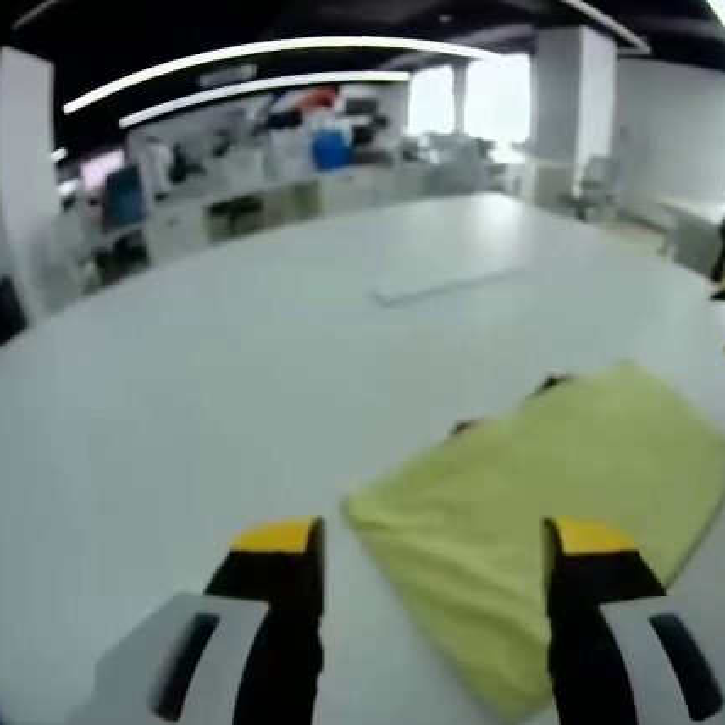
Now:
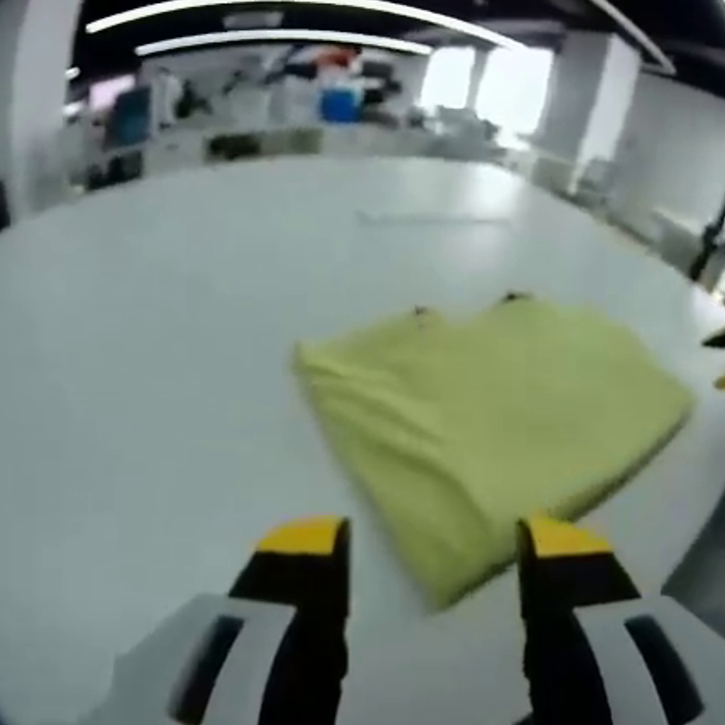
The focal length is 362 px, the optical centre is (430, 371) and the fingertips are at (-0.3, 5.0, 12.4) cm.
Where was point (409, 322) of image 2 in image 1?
[452, 443]
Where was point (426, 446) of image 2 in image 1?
[489, 597]
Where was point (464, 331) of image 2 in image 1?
[508, 434]
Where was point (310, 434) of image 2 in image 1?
[380, 598]
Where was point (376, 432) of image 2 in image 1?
[445, 593]
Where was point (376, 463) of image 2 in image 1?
[448, 623]
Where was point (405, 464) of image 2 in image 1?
[474, 621]
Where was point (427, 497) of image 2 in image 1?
[497, 650]
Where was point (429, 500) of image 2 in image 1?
[499, 653]
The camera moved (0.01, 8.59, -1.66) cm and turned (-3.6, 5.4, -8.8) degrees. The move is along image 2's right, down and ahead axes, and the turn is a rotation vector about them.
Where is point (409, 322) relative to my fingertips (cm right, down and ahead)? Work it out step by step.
In image 1: (452, 443)
Lens distortion: small
Without the rotation = (452, 443) rotated by (3.6, -5.4, 8.8) degrees = (408, 420)
Disparity in y = 420 - 322 = 98 px
Pixels from centre = 420 - 371 = 49 px
Depth = (focal length * move down - pixels from centre * move ahead) / disparity = (362 * 8.59 - 49 * (-1.66)) / 98 = (3109.58 - (-81.34)) / 98 = 3190.92 / 98 = 32.6 cm
Right of the camera = (x - centre x) * depth / focal length = (409 - 430) * 32.6 / 362 = -1.9 cm
Down from the camera = (y - centre y) * depth / focal length = (322 - 371) * 32.6 / 362 = -4.4 cm
Offset = (right, down, depth) - fingertips = (-1.9, -4.4, 32.6) - (-0.3, 5.0, 12.4) = (-1.6, -9.4, 20.2) cm
Between the fingers? no
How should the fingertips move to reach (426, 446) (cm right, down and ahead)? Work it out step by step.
In image 1: (489, 597)
Lens distortion: too large to triangulate
Depth by eye ~ 22.2 cm
Right of the camera = (x - centre x) * depth / focal length = (426 - 430) * 22.2 / 362 = -0.2 cm
Down from the camera = (y - centre y) * depth / focal length = (446 - 371) * 22.2 / 362 = 4.6 cm
Offset = (right, down, depth) - fingertips = (-0.2, 4.6, 22.2) - (-0.3, 5.0, 12.4) = (0.1, -0.4, 9.8) cm
Between the fingers? no
